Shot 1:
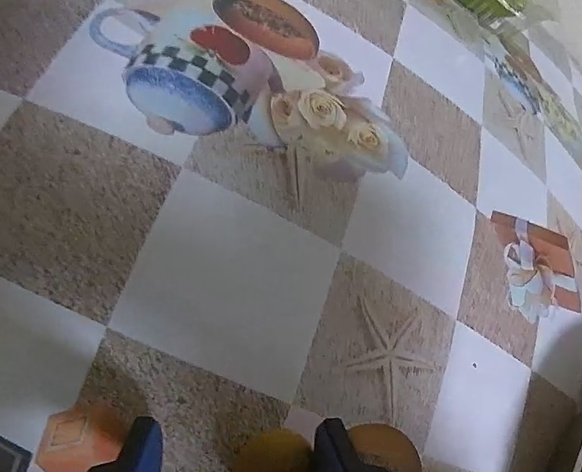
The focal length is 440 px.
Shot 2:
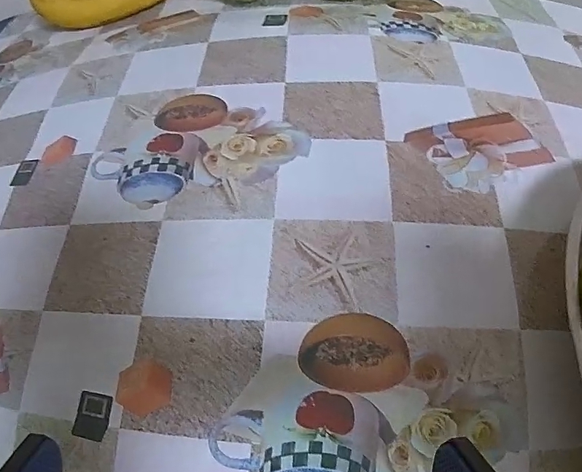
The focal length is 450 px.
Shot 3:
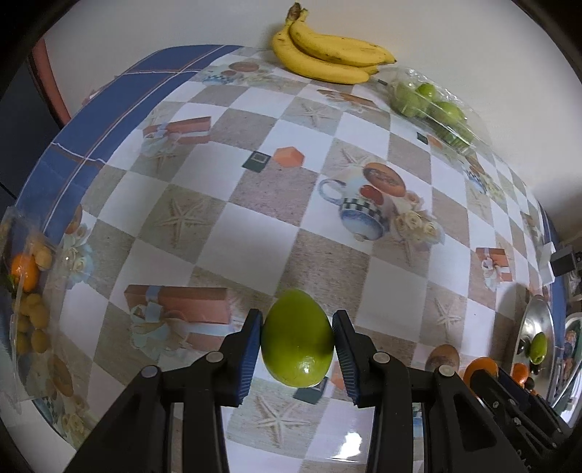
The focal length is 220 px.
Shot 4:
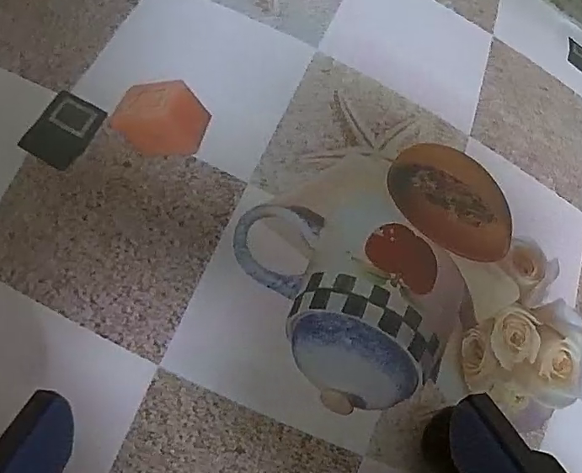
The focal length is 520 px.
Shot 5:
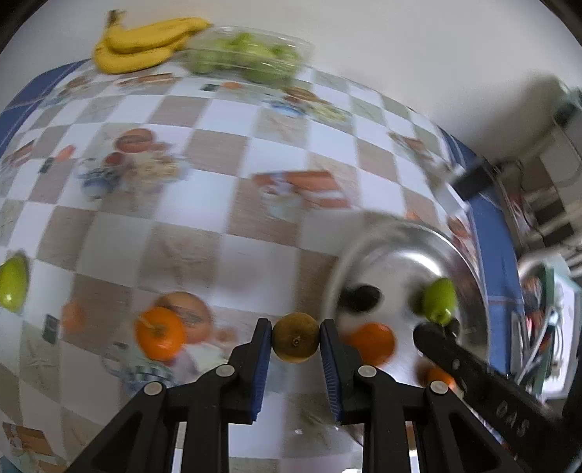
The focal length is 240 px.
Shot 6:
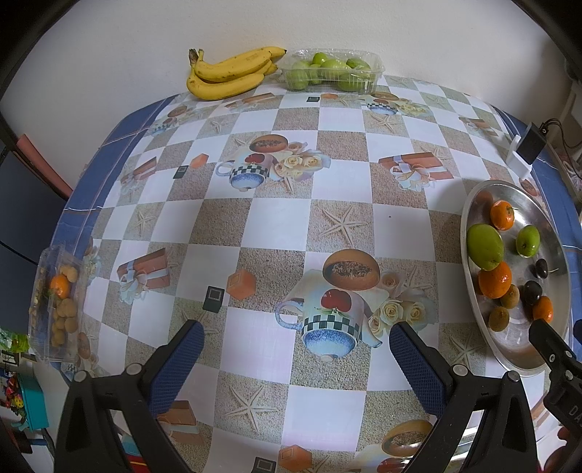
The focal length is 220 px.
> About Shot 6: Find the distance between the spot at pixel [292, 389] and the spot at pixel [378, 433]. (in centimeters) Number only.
9.2
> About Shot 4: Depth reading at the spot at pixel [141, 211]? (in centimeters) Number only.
15.1
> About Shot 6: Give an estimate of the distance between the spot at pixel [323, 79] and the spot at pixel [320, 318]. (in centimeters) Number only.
39.3
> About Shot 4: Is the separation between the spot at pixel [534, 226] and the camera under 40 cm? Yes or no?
Yes
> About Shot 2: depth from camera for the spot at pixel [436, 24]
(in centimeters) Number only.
35.7
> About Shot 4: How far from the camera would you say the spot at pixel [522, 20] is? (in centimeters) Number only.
22.7
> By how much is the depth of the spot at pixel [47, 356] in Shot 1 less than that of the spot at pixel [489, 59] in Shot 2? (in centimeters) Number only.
21.6
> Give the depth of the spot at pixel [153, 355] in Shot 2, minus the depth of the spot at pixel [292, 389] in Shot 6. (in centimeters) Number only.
4.6
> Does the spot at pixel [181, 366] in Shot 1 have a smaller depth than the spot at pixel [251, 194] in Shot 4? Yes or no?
Yes
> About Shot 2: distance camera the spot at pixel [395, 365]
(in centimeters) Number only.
20.5
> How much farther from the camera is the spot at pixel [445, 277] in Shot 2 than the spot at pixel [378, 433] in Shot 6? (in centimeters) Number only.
8.7
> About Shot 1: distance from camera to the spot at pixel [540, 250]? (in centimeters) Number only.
23.4
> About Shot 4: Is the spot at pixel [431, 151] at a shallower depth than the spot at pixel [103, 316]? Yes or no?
No
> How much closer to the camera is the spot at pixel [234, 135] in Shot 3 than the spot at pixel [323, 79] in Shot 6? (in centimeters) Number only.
9.8
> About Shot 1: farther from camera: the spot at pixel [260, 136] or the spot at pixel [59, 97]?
spot at pixel [260, 136]
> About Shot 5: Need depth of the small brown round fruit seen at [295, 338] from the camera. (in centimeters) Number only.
10.8
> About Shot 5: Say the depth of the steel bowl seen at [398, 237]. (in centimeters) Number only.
23.0
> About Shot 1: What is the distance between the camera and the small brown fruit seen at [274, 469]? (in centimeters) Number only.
11.5
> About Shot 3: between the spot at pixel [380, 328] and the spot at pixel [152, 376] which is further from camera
spot at pixel [380, 328]
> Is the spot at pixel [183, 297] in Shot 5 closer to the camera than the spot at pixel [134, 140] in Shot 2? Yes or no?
Yes
